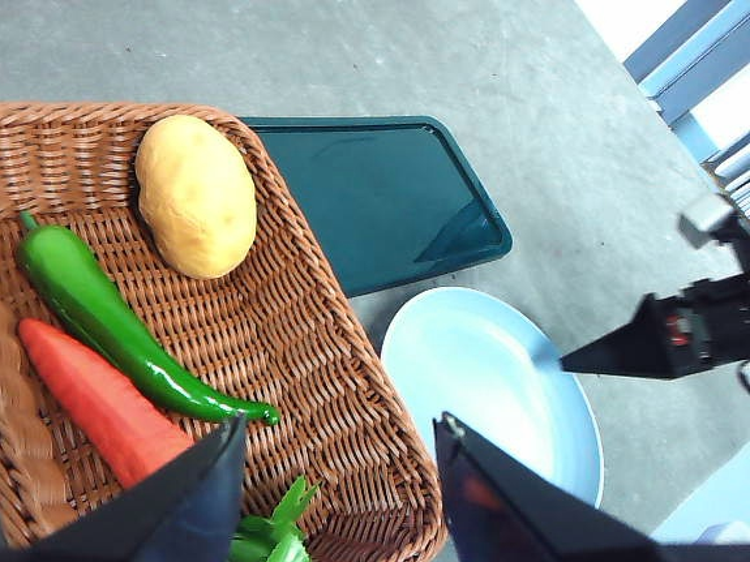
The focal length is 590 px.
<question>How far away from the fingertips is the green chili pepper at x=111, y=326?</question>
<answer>8 inches</answer>
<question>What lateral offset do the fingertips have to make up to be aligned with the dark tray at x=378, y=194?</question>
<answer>Right by 1 inch</answer>
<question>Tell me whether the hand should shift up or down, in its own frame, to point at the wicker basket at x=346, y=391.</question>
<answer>Down</answer>
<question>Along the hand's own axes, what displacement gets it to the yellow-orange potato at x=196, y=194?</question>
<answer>Left by 3 inches / up by 1 inch / forward by 9 inches</answer>
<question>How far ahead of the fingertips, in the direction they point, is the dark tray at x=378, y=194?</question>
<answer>16 inches</answer>
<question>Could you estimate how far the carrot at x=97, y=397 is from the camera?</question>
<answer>11 inches</answer>
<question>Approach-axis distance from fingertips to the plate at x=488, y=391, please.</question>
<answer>12 inches</answer>
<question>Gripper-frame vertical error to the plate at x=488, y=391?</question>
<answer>Down by 6 inches</answer>
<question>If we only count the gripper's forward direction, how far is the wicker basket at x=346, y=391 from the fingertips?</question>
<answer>8 inches</answer>
